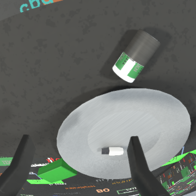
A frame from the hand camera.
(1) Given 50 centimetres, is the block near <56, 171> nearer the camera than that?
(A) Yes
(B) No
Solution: (A)
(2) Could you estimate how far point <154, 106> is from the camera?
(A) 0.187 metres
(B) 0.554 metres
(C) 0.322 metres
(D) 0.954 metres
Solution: (A)
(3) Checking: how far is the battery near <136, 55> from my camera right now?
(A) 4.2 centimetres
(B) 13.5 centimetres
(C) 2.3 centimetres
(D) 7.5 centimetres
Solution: (B)
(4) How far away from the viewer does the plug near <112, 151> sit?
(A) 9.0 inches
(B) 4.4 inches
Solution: (A)
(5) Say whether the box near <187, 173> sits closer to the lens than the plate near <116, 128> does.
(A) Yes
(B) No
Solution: (B)
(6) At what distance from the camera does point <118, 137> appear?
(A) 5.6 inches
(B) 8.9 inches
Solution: (B)
